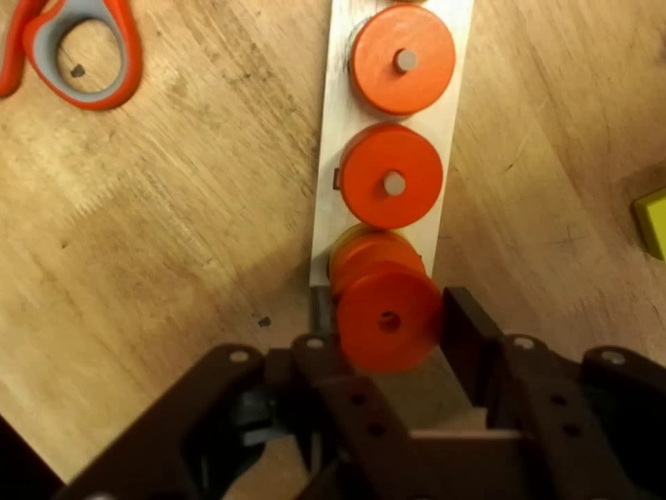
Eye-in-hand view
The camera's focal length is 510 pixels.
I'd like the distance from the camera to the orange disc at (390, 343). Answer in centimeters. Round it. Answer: around 17cm
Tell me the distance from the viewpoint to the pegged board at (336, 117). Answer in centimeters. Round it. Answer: around 21cm
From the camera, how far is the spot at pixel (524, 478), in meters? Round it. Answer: around 0.09m
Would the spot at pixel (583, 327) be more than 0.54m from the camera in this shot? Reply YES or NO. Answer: NO
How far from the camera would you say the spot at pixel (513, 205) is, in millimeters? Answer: around 228mm
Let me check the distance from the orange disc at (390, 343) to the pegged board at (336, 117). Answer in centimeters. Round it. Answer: around 9cm
